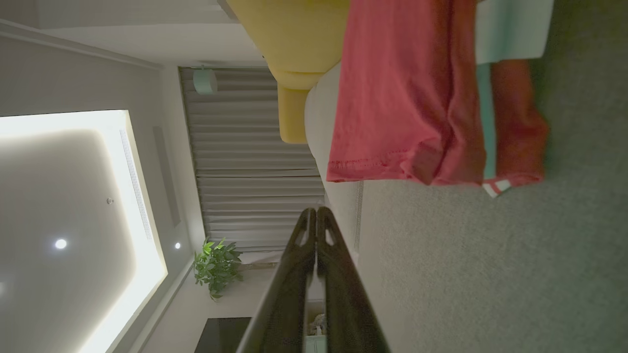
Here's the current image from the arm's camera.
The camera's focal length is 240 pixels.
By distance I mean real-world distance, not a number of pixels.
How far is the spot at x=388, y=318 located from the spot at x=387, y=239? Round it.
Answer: Approx. 9 centimetres
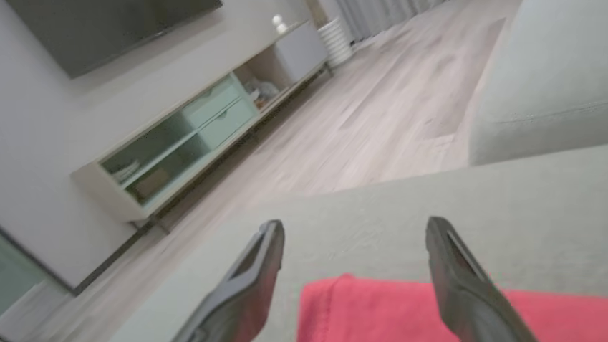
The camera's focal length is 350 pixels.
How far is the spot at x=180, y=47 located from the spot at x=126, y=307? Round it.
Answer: Approx. 174 centimetres
